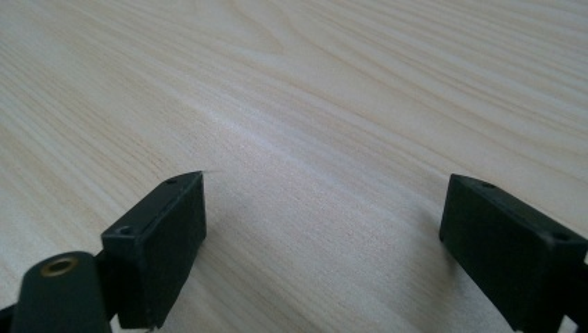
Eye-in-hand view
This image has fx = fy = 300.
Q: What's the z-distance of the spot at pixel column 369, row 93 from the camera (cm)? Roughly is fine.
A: Roughly 13 cm.
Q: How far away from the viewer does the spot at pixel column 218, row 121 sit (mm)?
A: The spot at pixel column 218, row 121 sits about 126 mm away.
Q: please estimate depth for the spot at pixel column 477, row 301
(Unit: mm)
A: About 92 mm.
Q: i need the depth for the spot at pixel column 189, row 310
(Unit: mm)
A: It's about 91 mm away.
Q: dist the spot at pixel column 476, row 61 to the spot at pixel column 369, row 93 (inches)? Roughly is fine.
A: Best guess: 2 in.
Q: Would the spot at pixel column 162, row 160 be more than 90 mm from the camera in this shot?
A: yes
